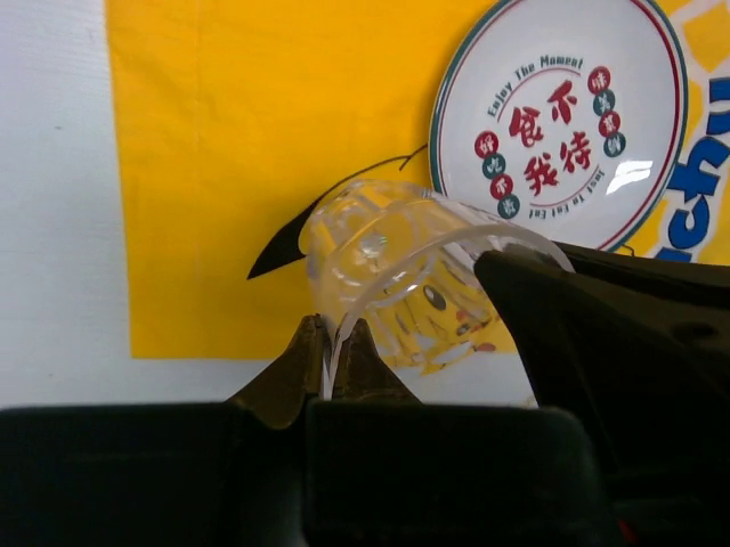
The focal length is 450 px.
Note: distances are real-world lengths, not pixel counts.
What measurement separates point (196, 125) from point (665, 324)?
0.821 feet

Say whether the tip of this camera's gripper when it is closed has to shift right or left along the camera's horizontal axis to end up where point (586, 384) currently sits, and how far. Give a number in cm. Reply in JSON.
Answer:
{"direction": "right", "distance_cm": 7.3}

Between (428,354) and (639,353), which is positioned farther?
(428,354)

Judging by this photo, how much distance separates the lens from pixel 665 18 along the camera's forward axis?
295 mm

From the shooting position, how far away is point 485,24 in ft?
0.874

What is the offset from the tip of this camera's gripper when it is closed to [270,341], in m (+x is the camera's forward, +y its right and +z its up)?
(0.169, -0.055, -0.028)

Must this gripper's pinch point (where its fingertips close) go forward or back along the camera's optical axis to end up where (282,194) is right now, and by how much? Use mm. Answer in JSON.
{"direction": "forward", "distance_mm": 138}

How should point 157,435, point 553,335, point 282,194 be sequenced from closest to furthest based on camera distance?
point 157,435 < point 553,335 < point 282,194

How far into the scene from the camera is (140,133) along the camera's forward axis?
0.842ft

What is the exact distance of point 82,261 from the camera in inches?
10.68

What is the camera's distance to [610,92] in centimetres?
31.8

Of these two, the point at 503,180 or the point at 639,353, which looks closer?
the point at 639,353

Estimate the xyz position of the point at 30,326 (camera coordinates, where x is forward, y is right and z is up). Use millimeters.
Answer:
(276, -203, -30)

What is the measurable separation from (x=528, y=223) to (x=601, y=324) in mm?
232

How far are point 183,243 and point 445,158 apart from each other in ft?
0.583

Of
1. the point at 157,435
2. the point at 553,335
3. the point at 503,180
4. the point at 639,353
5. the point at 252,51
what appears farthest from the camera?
the point at 503,180

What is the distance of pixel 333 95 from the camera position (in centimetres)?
27.6

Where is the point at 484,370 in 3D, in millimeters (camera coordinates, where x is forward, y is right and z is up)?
(375, 107, -78)

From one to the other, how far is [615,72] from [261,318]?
0.994 feet

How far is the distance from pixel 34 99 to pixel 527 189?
0.314m

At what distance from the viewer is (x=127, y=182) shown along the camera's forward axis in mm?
263

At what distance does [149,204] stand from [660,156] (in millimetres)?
363

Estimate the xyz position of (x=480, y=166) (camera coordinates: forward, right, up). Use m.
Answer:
(0.312, 0.087, 0.077)

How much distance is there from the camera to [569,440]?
0.032m

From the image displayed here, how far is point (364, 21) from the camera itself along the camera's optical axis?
0.266 meters

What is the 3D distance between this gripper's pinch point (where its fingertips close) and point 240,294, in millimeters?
169

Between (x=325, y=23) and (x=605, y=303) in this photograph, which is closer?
(x=605, y=303)
